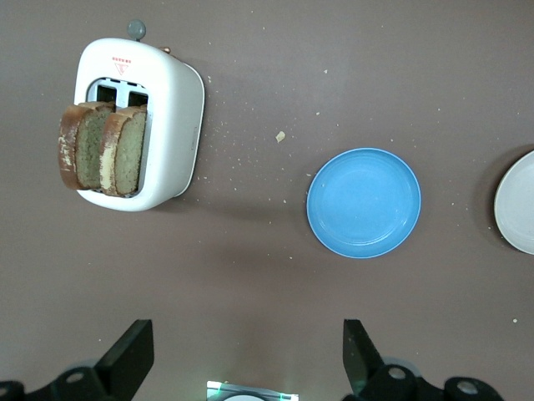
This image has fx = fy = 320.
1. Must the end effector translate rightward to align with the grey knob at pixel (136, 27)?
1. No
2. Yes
1. No
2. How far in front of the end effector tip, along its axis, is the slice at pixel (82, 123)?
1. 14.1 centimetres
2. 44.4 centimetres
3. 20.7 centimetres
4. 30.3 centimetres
3. 20.7 centimetres
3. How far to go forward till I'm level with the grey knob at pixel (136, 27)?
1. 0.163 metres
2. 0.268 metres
2. 0.268 metres
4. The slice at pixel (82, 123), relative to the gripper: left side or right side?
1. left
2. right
1. left
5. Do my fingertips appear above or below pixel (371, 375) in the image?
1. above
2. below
1. above
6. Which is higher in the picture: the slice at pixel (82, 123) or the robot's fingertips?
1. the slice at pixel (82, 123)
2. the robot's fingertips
1. the slice at pixel (82, 123)
